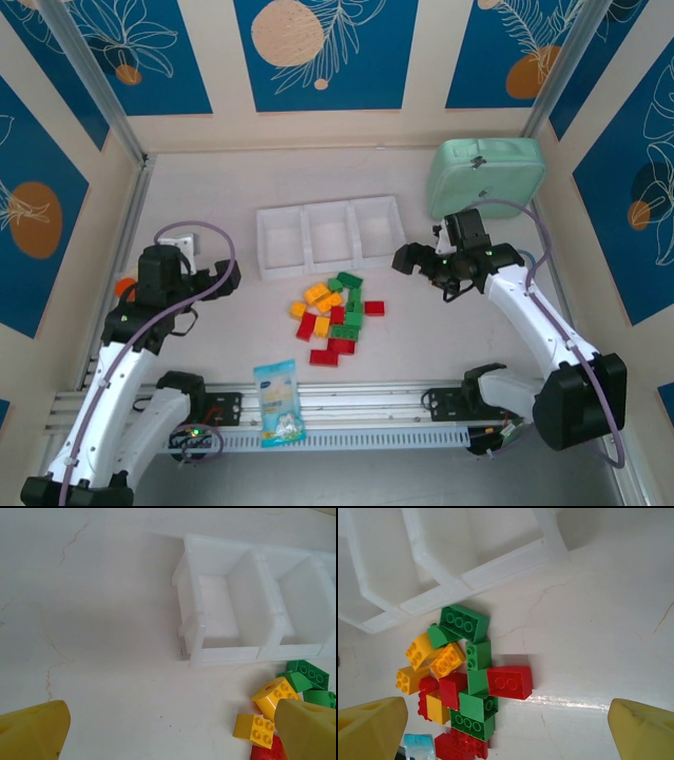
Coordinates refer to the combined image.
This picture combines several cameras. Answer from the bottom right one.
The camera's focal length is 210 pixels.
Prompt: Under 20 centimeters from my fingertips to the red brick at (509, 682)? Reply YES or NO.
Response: YES.

